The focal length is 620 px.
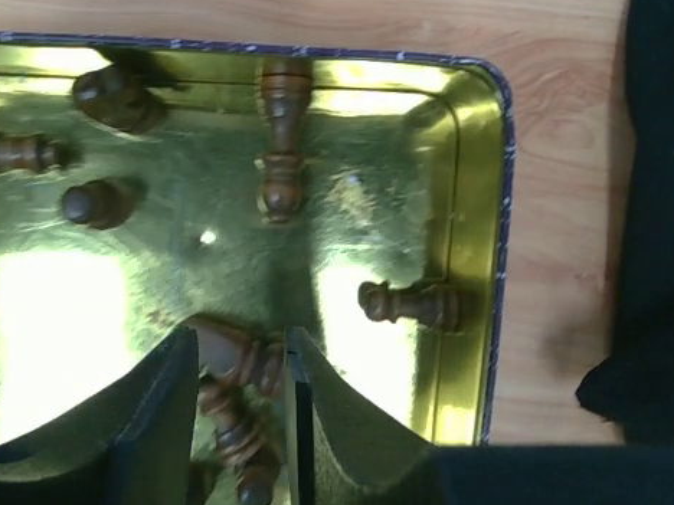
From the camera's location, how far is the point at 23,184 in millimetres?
190

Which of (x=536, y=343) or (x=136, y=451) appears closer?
(x=136, y=451)

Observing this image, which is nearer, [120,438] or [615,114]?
[120,438]

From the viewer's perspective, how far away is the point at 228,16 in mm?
193

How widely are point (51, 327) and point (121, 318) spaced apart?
2.4 centimetres

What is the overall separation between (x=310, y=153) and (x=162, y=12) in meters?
0.065

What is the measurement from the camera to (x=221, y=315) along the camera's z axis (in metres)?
0.199

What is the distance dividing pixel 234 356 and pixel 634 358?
116 millimetres

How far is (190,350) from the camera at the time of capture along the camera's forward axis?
0.130 m

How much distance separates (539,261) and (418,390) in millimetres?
57

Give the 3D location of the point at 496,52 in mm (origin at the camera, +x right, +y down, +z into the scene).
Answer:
(49, -63, 202)

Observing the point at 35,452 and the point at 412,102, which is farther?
the point at 412,102

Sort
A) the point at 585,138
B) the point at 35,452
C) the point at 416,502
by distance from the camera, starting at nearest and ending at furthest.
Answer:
1. the point at 416,502
2. the point at 35,452
3. the point at 585,138

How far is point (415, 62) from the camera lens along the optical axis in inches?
5.90

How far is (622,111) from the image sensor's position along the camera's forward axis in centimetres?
20.7

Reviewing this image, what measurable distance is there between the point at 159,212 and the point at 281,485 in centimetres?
9.8

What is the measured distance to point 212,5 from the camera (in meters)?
0.193

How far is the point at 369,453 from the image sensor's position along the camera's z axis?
7.4 centimetres

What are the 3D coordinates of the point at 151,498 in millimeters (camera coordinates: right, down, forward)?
(-27, 36, 87)

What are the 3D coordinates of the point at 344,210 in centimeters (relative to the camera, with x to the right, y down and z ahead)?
(0.2, -1.3, 20.0)

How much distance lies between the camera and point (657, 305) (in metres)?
0.197

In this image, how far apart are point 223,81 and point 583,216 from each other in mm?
122

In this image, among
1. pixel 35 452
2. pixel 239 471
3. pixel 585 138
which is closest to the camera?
pixel 35 452
